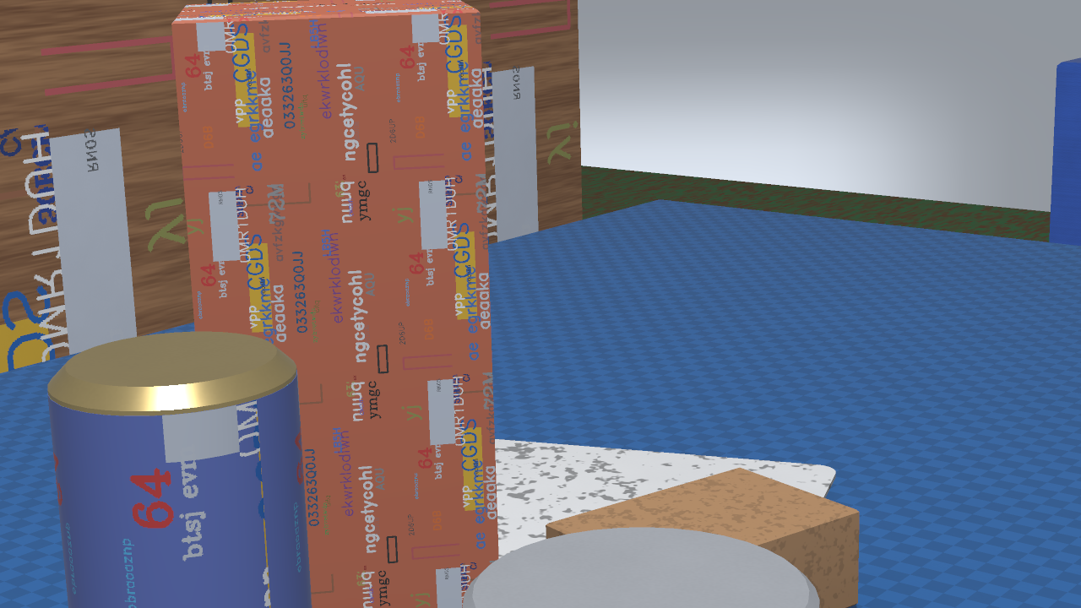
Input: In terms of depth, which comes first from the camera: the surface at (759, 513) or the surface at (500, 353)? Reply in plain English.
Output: The surface at (759, 513), it seems.
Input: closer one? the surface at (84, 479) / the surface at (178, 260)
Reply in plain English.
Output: The surface at (84, 479), it seems.
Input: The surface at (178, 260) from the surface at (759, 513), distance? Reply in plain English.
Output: Looks like 59.6 cm.
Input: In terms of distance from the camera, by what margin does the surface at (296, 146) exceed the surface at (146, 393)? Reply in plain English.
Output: Estimated 10.1 cm.
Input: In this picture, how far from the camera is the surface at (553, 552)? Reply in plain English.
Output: The depth is 35.6 cm.
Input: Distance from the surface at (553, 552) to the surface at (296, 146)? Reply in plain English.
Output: Roughly 14.9 cm in a straight line.
